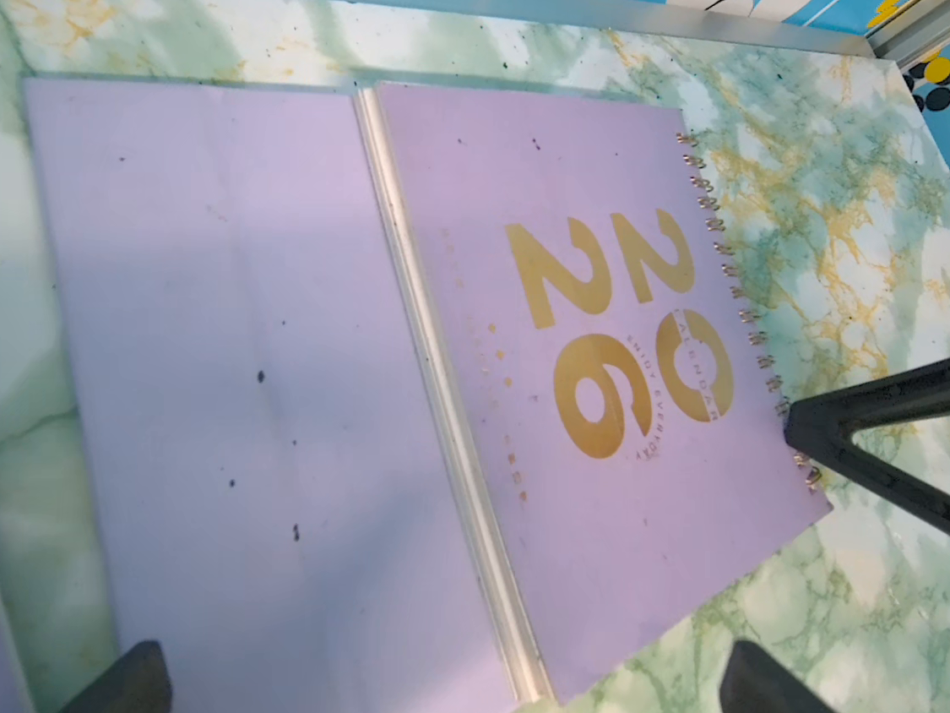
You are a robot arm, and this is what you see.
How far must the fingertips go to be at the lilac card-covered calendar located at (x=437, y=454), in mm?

~55 mm

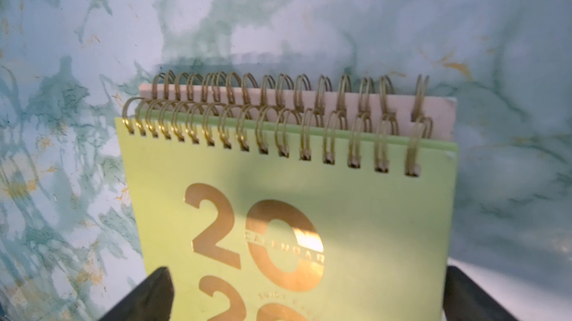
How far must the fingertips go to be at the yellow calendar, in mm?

~24 mm

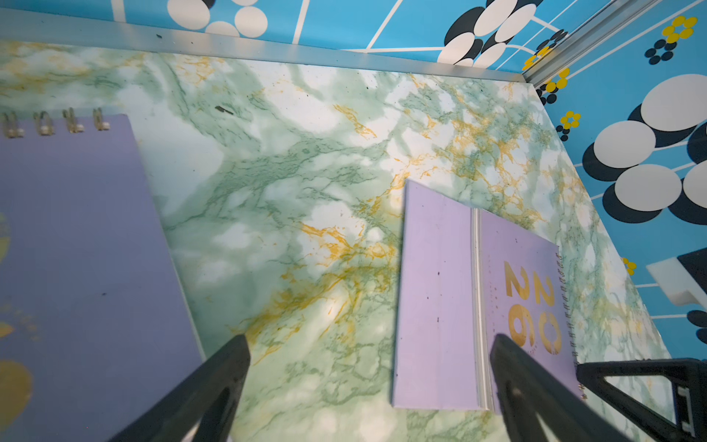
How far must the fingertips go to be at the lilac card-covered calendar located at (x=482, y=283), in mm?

~172 mm

